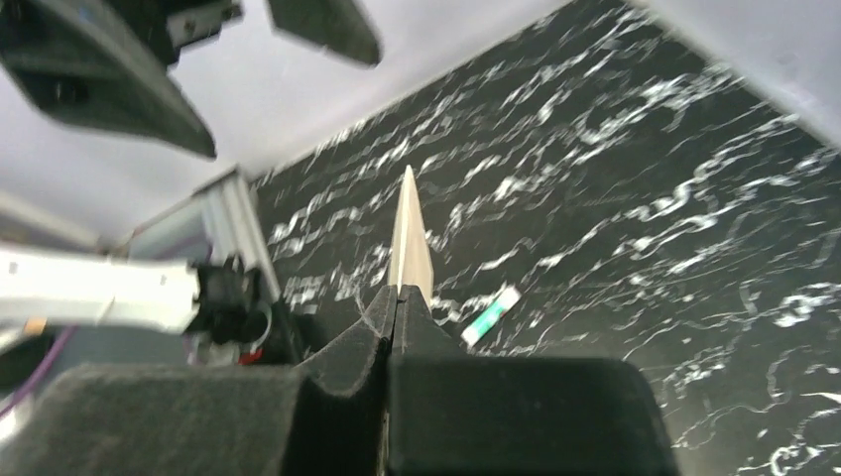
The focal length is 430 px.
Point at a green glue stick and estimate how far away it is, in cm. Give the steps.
Position in the image: (477, 329)
Opposite edges: (465, 340), (516, 290)
Size in pixels = sqrt((516 - 465)^2 + (340 - 290)^2) = 71 px
Real size: about 8.9 cm
Depth = focal length * real size / size in pixels = 430 * 8.9 / 71 = 53.9 cm
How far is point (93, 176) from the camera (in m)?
0.659
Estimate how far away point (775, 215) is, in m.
0.495
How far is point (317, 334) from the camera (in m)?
0.600
